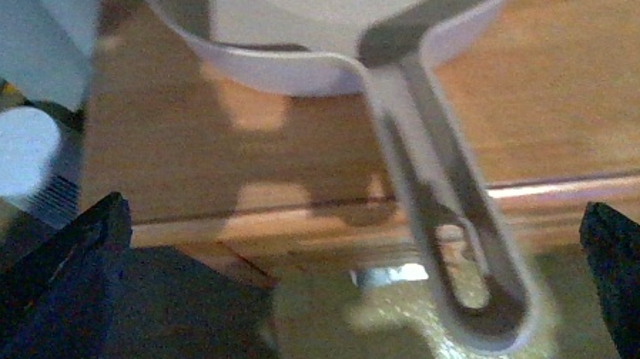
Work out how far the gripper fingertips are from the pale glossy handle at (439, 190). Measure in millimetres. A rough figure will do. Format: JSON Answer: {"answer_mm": 154}
